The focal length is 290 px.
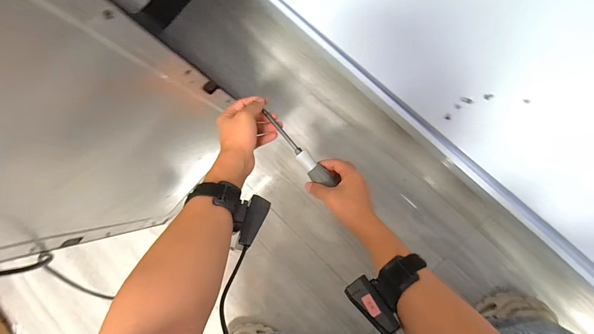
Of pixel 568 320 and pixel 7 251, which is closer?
pixel 7 251

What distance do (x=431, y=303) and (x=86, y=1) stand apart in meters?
0.418

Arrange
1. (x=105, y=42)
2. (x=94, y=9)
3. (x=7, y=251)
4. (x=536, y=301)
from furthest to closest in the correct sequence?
(x=536, y=301) > (x=7, y=251) > (x=105, y=42) > (x=94, y=9)

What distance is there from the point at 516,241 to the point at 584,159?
0.384 metres

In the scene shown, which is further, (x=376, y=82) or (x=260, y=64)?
(x=260, y=64)

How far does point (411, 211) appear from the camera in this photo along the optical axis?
0.593 meters

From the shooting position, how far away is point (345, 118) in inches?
23.50

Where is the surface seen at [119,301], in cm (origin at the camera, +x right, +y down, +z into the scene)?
(-15.1, 11.4, 24.8)

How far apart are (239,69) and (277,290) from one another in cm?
48.8

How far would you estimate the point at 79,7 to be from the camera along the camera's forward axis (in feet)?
0.676

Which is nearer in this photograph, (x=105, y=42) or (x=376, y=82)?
(x=105, y=42)

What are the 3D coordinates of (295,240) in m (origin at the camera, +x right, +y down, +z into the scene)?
(-0.004, 0.158, 0.626)

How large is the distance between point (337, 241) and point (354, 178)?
0.228m

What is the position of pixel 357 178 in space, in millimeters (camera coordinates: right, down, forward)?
(88, 17, 422)

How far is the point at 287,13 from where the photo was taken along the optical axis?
1.673 ft

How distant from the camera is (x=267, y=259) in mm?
636

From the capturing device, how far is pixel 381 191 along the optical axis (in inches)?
23.96

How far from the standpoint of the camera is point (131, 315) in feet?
0.769

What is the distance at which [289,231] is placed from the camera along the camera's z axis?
0.631m

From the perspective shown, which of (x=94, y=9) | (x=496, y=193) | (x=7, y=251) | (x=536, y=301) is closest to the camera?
(x=94, y=9)

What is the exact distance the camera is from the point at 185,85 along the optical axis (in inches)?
14.01

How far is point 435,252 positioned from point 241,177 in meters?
0.420

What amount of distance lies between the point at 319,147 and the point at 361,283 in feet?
1.059
